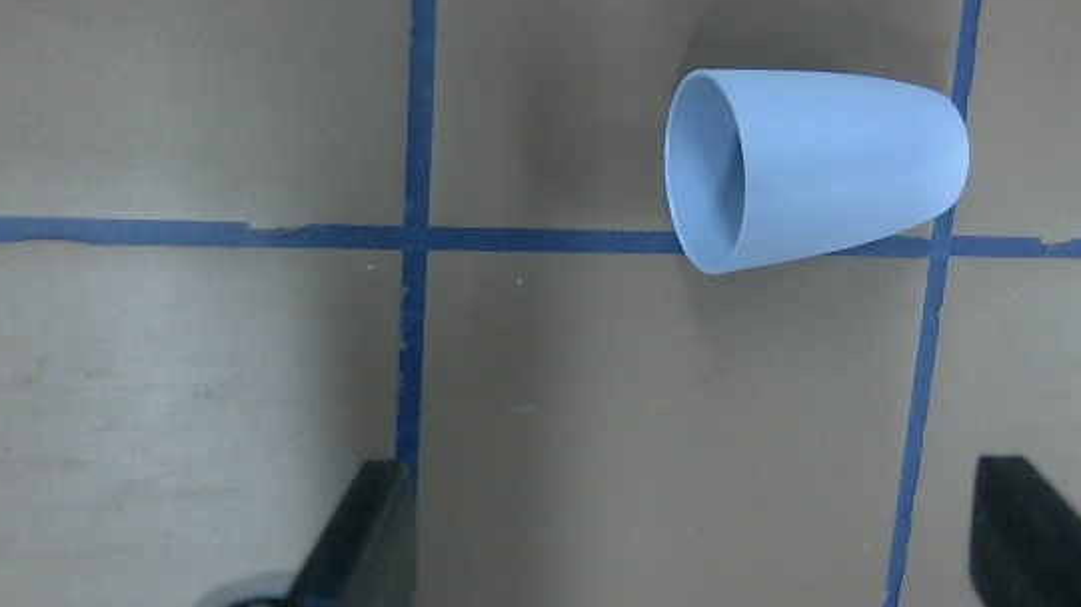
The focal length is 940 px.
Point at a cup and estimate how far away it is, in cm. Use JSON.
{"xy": [792, 164], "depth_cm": 33.6}
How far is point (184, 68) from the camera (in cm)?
34.8
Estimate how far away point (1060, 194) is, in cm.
44.8
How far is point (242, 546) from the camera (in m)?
0.39
